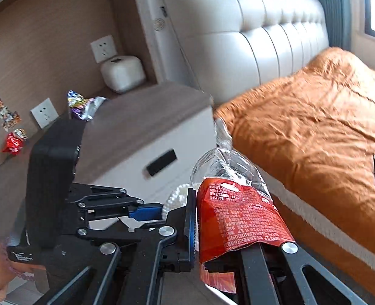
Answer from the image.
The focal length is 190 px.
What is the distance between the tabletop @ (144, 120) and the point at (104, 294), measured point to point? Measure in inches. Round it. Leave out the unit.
14
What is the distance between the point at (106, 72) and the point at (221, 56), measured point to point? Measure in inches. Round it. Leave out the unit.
17
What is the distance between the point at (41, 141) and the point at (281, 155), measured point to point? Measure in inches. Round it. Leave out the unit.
25
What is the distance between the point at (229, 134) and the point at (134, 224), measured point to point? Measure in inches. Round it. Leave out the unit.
19
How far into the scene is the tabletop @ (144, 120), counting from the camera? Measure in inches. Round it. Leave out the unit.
15
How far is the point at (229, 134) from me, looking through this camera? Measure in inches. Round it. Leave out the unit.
28
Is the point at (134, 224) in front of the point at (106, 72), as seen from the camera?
Yep
